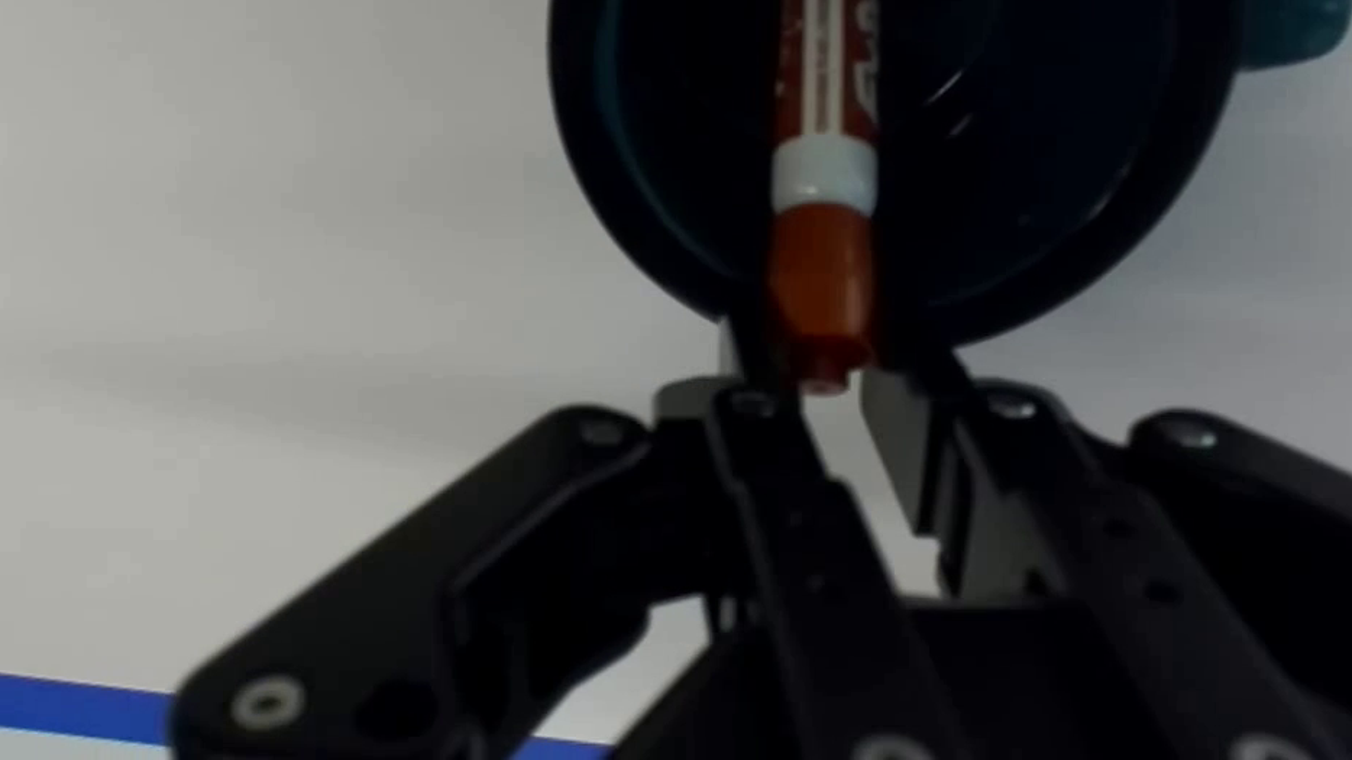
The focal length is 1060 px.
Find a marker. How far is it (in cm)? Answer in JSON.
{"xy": [825, 175], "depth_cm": 16.6}
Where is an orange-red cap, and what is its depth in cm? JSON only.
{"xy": [820, 233], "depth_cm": 16.3}
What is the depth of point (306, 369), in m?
0.291
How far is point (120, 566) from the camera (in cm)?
32.2
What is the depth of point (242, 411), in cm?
29.7
